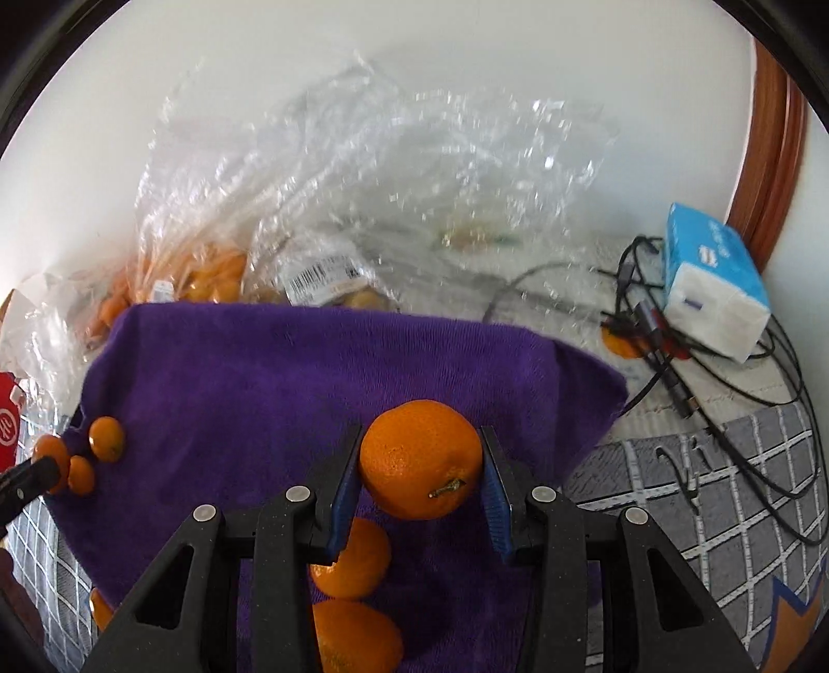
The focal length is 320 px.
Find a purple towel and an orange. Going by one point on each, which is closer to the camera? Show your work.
Purple towel: at (228, 400), depth ≈ 17.4 cm
Orange: at (421, 454), depth ≈ 8.8 cm
Depths: 8.8 < 17.4
Closer: orange
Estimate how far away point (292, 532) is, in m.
0.062
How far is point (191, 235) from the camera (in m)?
0.230
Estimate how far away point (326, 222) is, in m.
0.203
